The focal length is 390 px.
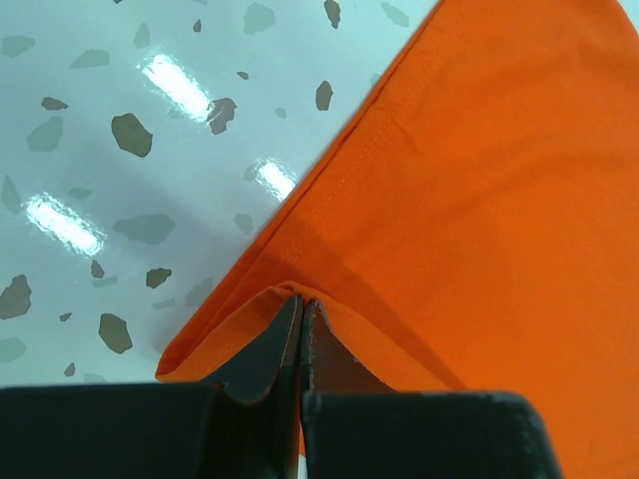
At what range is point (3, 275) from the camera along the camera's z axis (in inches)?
6.43

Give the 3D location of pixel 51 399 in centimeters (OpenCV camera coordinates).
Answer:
(-2.3, 1.3, 3.3)

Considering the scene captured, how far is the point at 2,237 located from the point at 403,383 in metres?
0.21

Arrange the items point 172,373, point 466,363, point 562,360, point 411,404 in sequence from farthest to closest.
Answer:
point 562,360
point 466,363
point 172,373
point 411,404

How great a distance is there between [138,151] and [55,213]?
0.04 metres

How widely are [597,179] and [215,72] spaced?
9.63 inches

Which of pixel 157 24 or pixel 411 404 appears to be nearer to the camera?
pixel 411 404

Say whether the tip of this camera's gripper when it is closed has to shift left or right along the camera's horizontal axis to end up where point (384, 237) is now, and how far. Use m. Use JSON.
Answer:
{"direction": "right", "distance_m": 0.040}

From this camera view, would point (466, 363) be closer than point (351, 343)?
No

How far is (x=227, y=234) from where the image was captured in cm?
18.9

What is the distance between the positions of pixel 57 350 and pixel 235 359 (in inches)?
5.39

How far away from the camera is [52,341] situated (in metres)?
0.17

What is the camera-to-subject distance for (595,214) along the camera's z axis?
0.851ft

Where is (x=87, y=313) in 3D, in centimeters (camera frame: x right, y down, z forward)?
(-10.9, 3.3, 17.7)

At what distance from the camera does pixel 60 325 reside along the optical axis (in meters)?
0.17

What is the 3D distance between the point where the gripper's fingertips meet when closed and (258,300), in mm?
43

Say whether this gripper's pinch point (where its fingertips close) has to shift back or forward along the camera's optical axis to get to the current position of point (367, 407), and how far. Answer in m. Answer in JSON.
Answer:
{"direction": "back", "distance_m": 0.116}

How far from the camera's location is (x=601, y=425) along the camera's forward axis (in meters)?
0.31

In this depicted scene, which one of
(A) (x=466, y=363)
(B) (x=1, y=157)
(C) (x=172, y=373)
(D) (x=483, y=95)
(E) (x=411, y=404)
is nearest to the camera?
(E) (x=411, y=404)

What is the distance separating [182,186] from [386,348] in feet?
0.46

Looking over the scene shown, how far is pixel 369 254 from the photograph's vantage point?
21.3 cm

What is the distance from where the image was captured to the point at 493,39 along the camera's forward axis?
20.9 cm

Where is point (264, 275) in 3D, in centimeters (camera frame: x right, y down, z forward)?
(-3.1, 1.7, 19.7)

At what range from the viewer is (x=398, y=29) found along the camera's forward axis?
0.19 meters

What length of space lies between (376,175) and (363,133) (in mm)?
22

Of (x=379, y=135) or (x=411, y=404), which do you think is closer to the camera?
(x=411, y=404)

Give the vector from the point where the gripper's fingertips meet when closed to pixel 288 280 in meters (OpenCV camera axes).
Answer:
(-0.011, -0.005, 0.051)
